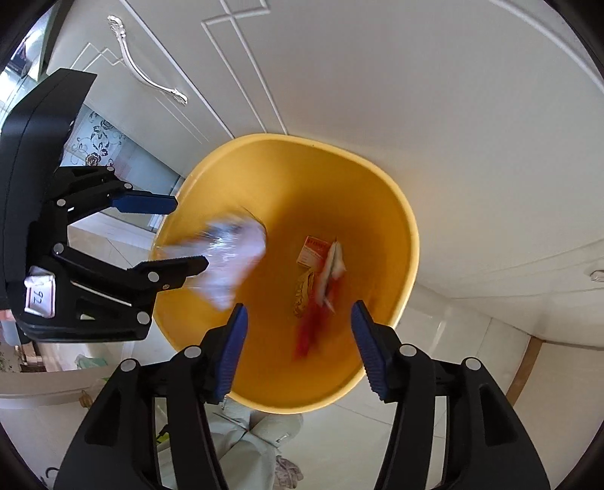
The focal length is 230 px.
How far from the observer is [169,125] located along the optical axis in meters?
0.263

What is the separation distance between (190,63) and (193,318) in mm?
235

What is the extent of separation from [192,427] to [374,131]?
0.555 feet

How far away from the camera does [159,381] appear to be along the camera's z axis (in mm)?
62

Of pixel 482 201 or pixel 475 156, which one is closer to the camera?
pixel 475 156

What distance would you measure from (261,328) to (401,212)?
242 millimetres

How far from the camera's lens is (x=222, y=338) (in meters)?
0.088

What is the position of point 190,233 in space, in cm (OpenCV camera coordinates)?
(-11.6, -1.5, 22.0)

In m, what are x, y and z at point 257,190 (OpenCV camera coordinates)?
(-0.053, -0.069, 0.270)

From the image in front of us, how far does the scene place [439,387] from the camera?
0.063 meters

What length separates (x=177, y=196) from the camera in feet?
0.659

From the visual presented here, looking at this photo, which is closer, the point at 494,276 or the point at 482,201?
the point at 482,201

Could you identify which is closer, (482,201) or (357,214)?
(482,201)

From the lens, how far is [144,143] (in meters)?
0.420

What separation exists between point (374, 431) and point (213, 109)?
0.814 metres

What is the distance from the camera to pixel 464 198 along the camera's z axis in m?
0.137

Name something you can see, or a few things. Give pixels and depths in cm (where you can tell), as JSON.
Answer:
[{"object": "small orange box", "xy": [313, 251], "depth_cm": 36.6}, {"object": "yellow wrapper", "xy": [304, 292]}]

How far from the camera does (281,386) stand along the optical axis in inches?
6.69
